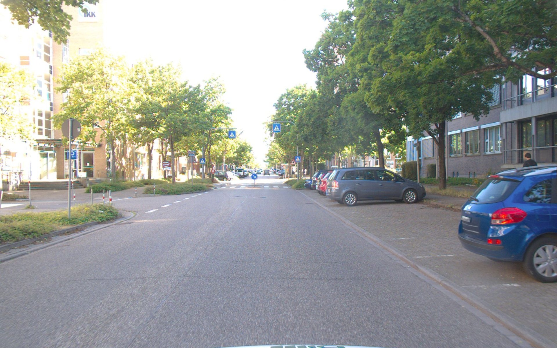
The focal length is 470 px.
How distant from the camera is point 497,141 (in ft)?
125

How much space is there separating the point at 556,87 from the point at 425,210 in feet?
65.0

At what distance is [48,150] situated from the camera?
49.1 meters

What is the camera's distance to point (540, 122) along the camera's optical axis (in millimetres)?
31973

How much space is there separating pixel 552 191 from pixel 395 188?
1417 cm

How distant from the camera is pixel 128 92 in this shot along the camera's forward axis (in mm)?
40812

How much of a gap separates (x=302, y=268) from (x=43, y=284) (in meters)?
3.89

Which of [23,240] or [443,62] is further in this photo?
[443,62]

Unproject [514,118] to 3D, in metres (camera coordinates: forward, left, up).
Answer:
(32.99, -16.29, 3.55)

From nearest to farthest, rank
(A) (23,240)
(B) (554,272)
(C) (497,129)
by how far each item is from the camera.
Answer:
(B) (554,272)
(A) (23,240)
(C) (497,129)

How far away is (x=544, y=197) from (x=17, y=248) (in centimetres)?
1017

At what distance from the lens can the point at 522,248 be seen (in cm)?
633

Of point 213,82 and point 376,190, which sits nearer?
point 376,190

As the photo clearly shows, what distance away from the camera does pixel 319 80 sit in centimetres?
3625

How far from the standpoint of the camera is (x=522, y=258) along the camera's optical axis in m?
6.34

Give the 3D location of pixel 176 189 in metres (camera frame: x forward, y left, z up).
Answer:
(36.73, 8.34, -1.40)

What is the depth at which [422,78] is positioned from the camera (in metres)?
15.5

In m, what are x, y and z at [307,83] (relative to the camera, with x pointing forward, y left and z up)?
(64.11, -3.36, 11.44)

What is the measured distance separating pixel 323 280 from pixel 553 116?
1169 inches

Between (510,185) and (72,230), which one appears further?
(72,230)

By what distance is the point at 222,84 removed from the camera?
57490mm

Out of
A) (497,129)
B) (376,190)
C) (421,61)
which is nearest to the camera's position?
(421,61)

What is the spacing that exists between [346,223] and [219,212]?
570 cm
